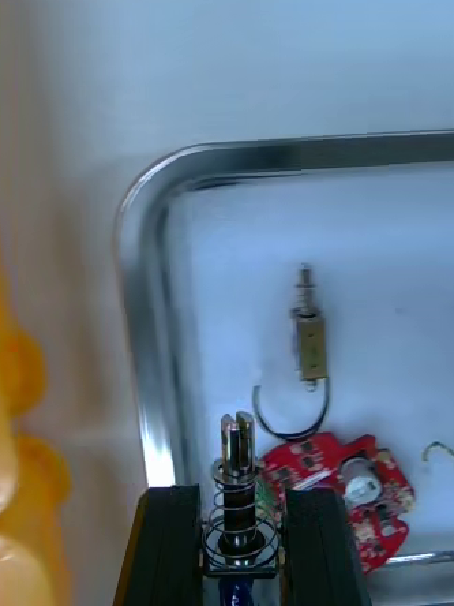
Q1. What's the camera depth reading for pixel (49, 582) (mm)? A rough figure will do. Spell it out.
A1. two hundred twenty-three millimetres

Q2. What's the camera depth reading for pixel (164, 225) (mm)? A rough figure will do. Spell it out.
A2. two hundred twenty-five millimetres

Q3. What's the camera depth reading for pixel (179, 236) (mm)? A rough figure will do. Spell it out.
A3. two hundred thirty-four millimetres

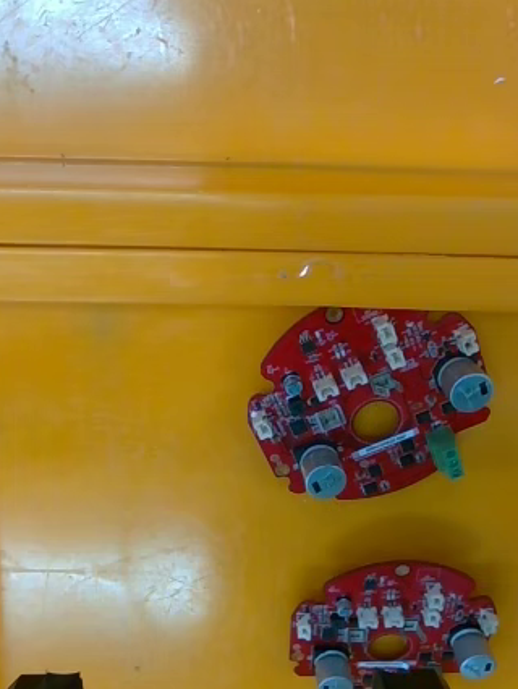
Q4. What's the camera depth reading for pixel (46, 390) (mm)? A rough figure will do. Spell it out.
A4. two hundred forty-nine millimetres

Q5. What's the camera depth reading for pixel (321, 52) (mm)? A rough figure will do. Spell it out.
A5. two hundred twenty millimetres

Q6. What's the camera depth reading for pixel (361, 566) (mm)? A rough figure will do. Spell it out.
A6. two hundred seventy-nine millimetres

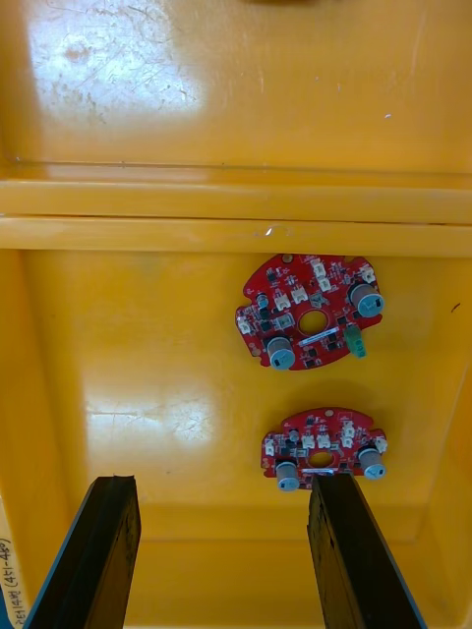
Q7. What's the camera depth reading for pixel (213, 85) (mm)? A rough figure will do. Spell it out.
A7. two hundred nine millimetres

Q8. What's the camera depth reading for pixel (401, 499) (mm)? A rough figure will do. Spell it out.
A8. three hundred eighteen millimetres

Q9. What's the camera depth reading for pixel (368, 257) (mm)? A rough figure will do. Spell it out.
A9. two hundred forty-two millimetres

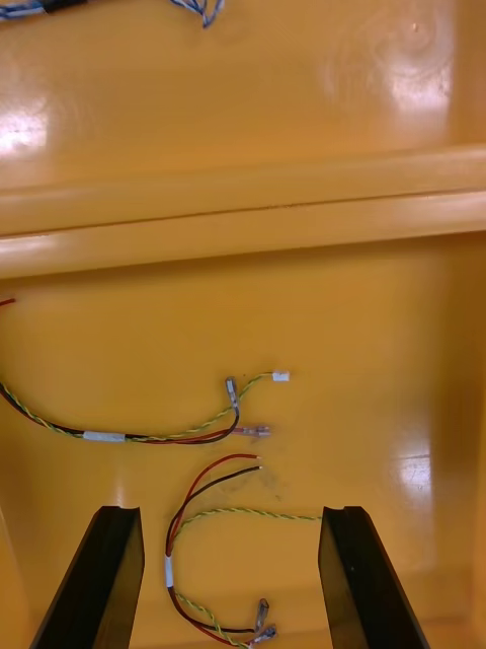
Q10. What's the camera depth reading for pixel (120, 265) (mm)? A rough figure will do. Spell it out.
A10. one hundred forty-seven millimetres

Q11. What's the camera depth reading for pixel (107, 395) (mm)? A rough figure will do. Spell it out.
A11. two hundred twenty-six millimetres

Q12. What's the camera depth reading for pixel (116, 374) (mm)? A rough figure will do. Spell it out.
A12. two hundred twenty-three millimetres

